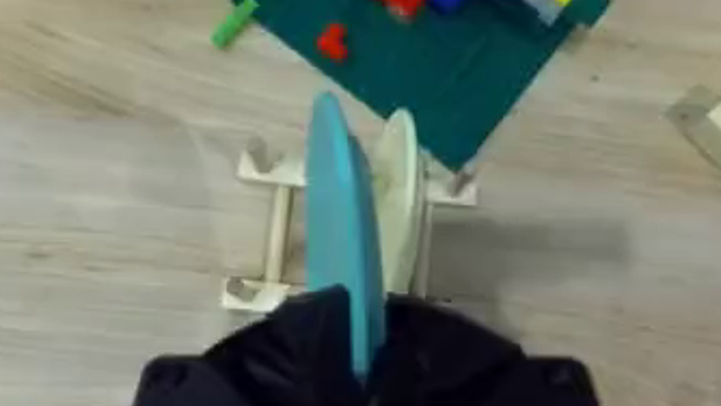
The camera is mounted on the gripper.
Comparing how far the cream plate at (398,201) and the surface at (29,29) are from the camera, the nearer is the cream plate at (398,201).
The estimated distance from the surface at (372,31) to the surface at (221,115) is 9.5 cm.
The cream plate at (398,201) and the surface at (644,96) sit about 19.9 cm from each other.
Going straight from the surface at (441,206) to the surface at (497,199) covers 3.1 cm.
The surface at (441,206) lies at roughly 43.2 cm from the camera.
